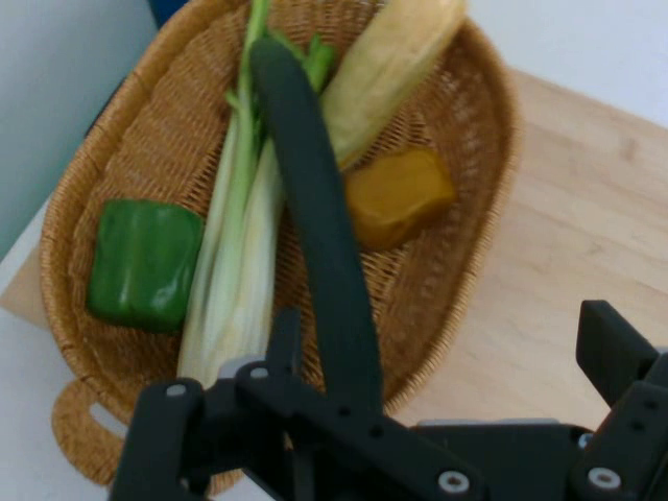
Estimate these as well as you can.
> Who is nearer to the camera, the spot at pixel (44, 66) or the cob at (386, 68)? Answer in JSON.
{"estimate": "cob at (386, 68)"}
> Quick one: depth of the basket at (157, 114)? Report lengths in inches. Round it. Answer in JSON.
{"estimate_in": 18}
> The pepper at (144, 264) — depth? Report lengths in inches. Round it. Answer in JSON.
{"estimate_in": 15}
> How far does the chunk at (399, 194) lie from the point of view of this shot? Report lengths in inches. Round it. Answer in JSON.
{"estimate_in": 17}
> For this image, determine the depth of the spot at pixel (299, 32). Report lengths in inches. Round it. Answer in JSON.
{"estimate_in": 20}
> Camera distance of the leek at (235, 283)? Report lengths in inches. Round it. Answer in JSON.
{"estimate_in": 16}
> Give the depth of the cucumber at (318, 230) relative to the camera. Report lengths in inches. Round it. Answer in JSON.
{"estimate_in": 15}
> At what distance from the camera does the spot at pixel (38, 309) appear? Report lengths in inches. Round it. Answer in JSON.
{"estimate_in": 17}
